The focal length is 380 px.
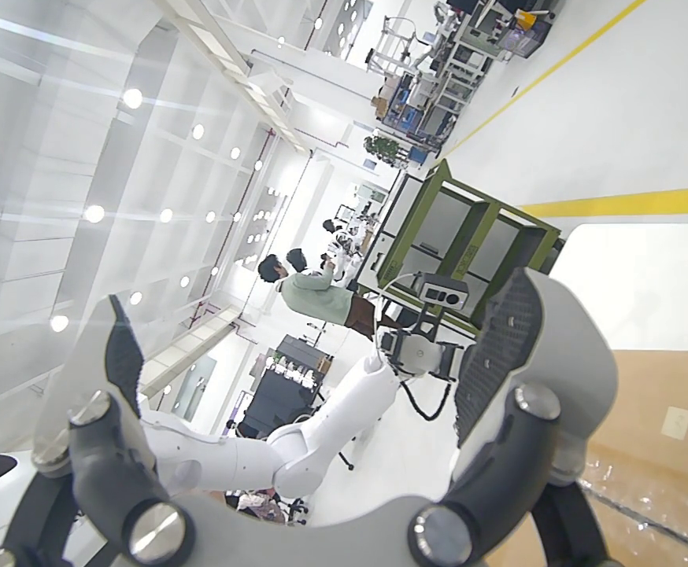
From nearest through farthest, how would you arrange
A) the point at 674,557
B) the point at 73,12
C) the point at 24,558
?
the point at 24,558, the point at 674,557, the point at 73,12

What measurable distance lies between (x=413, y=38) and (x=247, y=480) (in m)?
6.84

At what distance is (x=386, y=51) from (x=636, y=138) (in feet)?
17.91

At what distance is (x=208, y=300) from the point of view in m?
6.46

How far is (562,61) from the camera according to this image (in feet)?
9.51

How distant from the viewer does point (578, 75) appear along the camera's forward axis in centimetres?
248.7

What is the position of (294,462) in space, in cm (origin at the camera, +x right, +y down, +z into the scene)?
(-9.6, 32.6, 68.0)

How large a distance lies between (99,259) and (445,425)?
399.8 centimetres

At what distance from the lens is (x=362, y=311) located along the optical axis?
9.566 feet

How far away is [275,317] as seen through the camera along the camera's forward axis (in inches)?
244.70

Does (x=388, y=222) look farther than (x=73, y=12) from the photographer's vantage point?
No

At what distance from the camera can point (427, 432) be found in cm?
239.7

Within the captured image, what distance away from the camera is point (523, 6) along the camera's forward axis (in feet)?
12.71

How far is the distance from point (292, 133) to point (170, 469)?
20.425 feet

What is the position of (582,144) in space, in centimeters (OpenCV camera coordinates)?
(132.5, -77.6, 209.0)

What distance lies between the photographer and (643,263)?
1.796ft

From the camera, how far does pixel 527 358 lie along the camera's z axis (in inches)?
3.18

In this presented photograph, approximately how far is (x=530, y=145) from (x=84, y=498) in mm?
3262

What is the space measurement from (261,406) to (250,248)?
3009 millimetres

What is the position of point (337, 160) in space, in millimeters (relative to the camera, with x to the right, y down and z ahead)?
(-159, -2077, 6244)

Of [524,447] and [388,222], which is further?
[388,222]

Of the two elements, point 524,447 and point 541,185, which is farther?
point 541,185

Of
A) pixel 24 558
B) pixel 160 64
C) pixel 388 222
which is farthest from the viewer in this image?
pixel 160 64
